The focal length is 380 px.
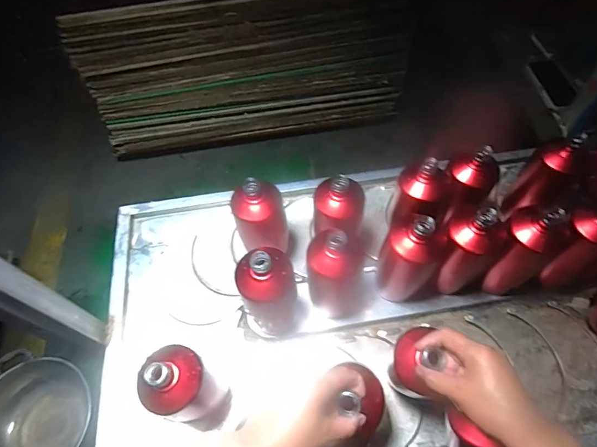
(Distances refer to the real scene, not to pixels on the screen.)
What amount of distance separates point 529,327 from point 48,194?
165.4 cm

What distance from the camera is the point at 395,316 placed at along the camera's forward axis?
65.8 cm

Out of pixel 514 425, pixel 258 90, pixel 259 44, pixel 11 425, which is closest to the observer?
pixel 514 425

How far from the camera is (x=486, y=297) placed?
657 mm

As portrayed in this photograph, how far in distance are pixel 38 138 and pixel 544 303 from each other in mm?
1672

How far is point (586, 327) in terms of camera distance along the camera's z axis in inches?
24.95

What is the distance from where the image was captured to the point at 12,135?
1384mm

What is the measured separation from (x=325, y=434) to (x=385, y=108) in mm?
1500

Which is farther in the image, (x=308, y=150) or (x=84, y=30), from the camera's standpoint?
(x=308, y=150)

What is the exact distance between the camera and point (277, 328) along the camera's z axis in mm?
633

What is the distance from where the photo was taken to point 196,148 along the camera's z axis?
5.568 feet

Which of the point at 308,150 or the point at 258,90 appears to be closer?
the point at 258,90

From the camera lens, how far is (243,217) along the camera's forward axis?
0.59m

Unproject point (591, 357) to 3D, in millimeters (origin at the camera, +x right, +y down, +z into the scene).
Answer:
(469, 215, 610)

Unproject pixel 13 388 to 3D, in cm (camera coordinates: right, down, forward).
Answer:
(-81.9, 47.5, 112.8)

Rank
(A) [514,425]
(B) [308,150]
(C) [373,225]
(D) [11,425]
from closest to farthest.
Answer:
(A) [514,425]
(C) [373,225]
(D) [11,425]
(B) [308,150]

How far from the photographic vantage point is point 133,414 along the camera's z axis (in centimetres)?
60.5

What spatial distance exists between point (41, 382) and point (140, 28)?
1120 mm

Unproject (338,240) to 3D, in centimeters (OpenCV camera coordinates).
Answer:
(5.2, 2.2, 50.1)

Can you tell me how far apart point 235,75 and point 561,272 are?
1230 mm

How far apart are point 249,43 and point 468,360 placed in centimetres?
128.5

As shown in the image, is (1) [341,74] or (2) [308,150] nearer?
(1) [341,74]

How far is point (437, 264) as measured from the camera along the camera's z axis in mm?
595
